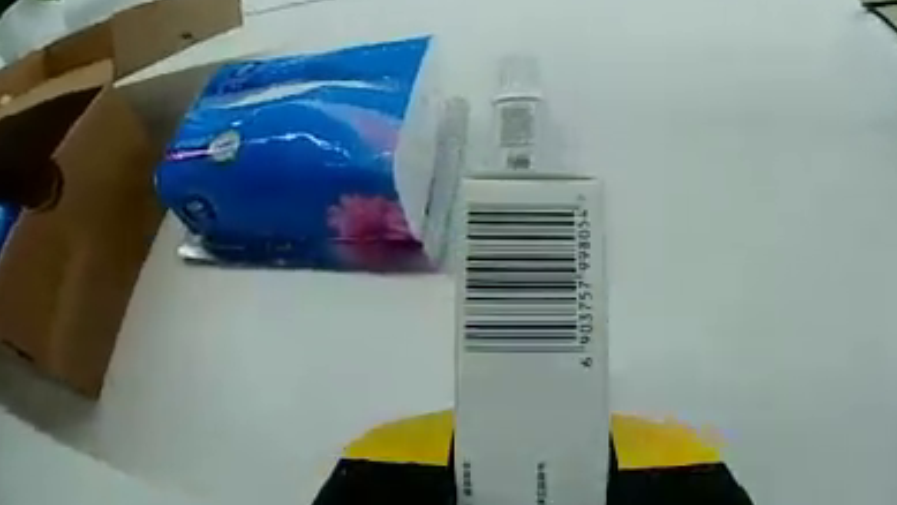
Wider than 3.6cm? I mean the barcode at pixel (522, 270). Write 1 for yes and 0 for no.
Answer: 0
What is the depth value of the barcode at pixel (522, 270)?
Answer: 8.7cm
